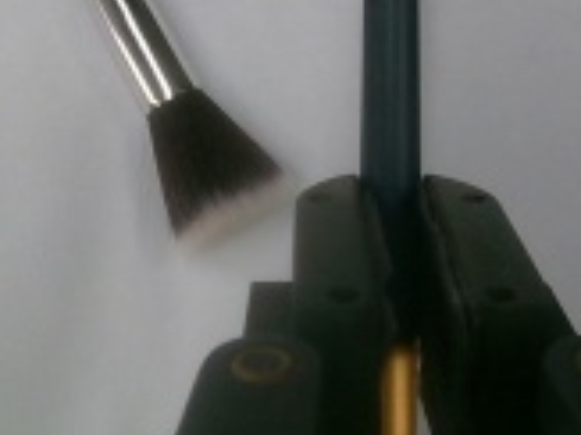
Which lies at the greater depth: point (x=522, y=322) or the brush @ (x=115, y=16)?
the brush @ (x=115, y=16)
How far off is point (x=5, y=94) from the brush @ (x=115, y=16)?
1.2 inches
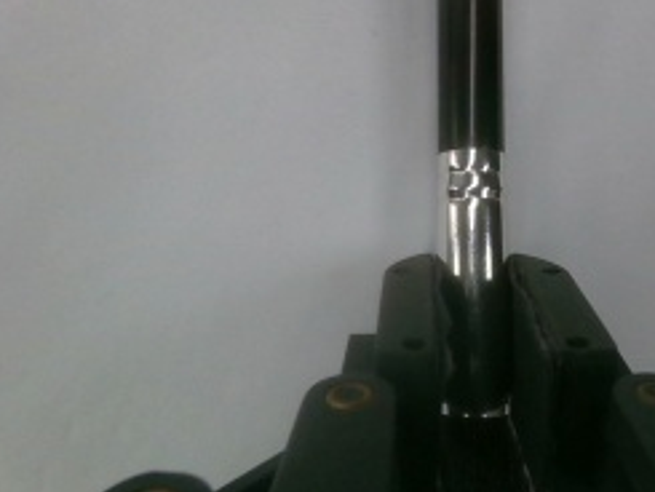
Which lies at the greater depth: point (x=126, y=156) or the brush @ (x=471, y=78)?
point (x=126, y=156)
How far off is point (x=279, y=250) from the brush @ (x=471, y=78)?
1.9 inches
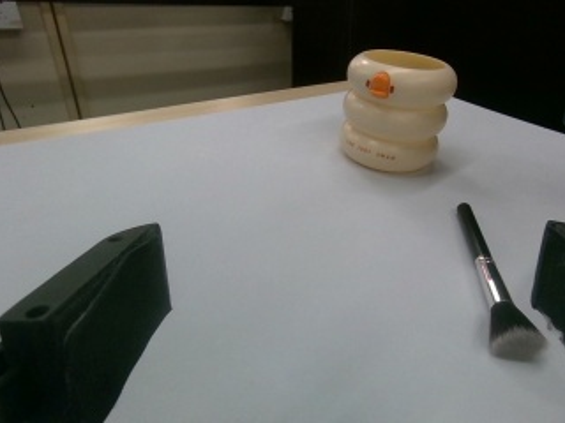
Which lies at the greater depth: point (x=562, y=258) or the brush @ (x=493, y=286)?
the brush @ (x=493, y=286)
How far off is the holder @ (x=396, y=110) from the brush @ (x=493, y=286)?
6.9 inches
